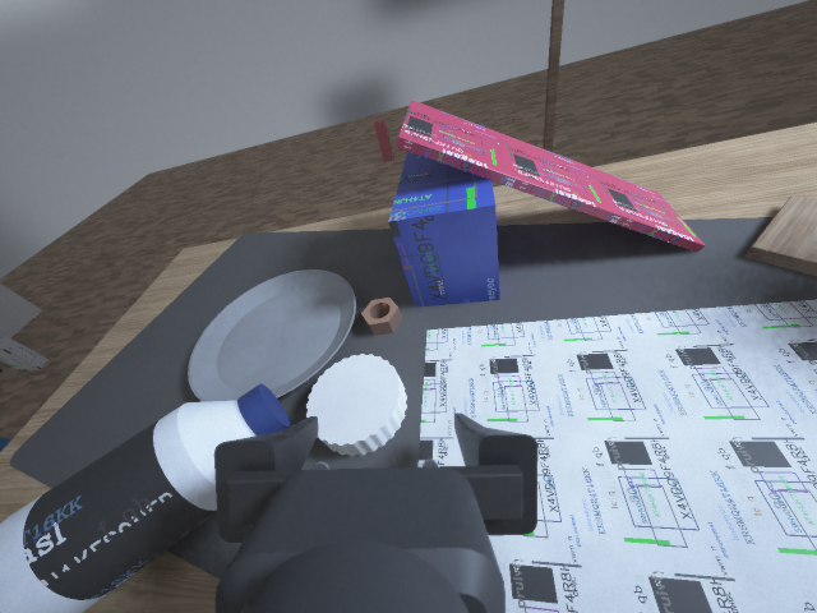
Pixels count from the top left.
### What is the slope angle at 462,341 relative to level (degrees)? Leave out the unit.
0

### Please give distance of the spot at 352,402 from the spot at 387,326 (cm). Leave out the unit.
7

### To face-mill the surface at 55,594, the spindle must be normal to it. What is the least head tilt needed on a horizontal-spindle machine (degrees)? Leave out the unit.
21

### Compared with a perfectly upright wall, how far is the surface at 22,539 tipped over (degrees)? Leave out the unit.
77

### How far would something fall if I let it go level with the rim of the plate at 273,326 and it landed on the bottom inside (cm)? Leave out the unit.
1

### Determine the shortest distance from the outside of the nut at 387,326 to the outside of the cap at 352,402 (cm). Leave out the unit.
3

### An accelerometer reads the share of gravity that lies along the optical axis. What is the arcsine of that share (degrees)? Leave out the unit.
44

